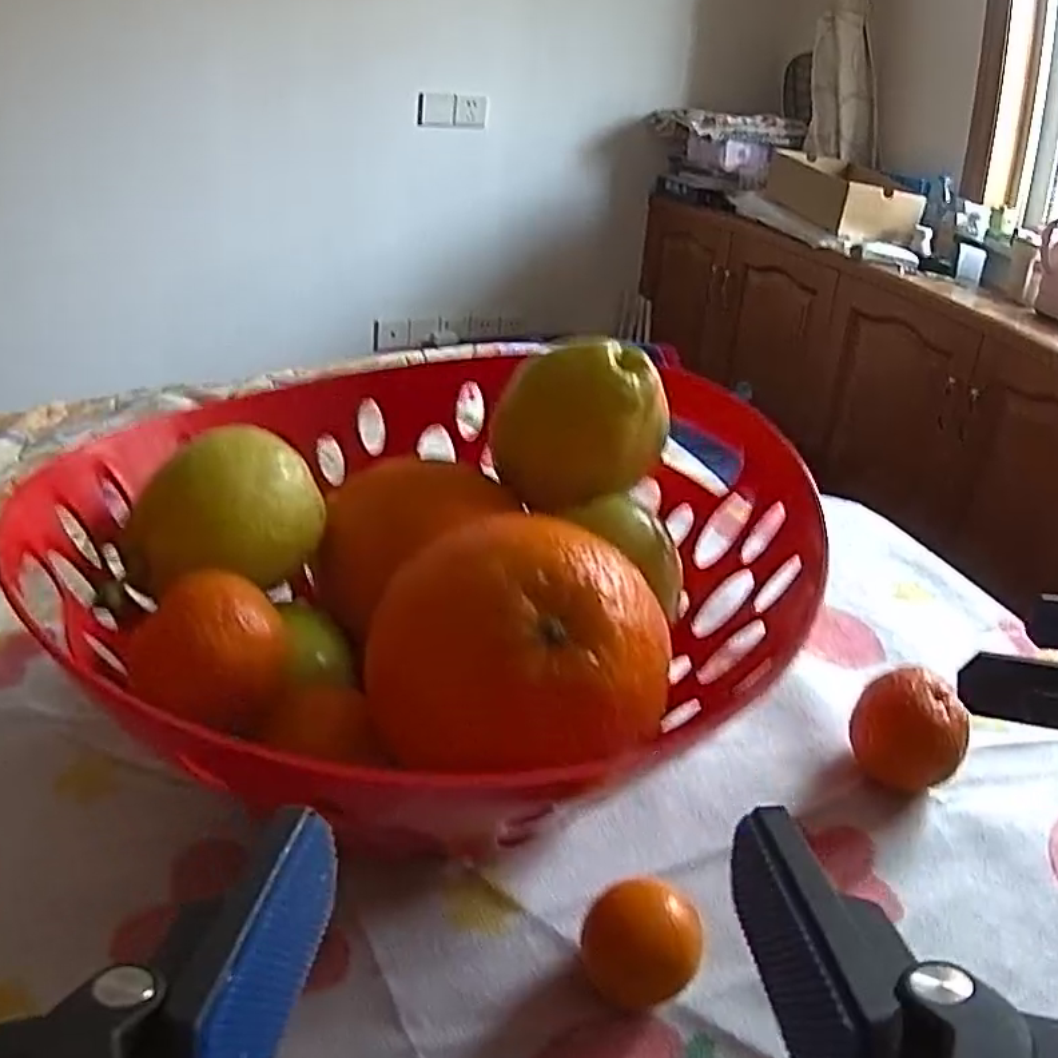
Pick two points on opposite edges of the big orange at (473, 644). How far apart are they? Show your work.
True size ≈ 7.3 cm
Edge pixels: (363, 653), (669, 630)
Size in the image = √((669 - 363)² + (653 - 630)²) = 307 px
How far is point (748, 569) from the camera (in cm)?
26.0
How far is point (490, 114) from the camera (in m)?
1.769
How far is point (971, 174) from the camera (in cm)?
151.2
